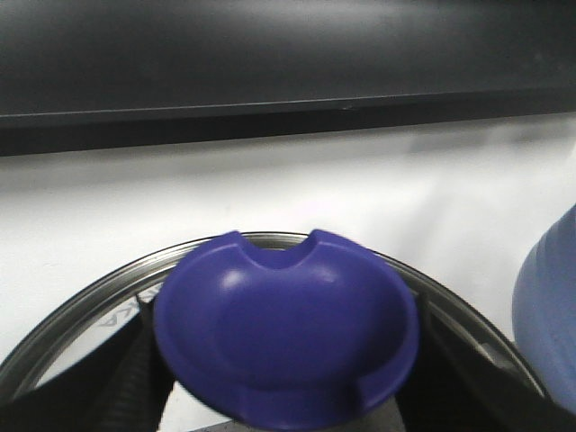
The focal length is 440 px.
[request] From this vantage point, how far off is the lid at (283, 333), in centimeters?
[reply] about 11.2cm
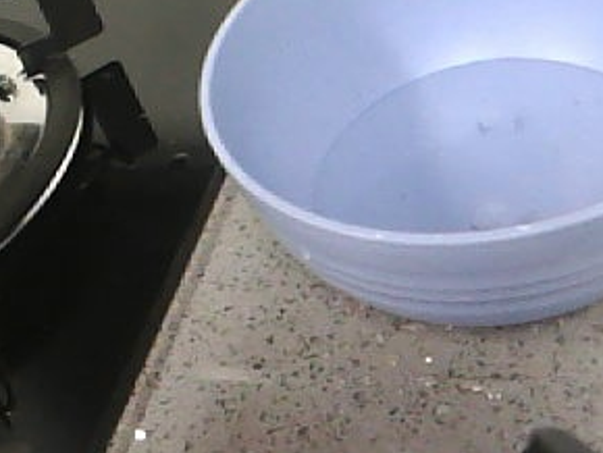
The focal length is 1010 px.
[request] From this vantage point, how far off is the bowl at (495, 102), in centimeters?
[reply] about 33.1cm
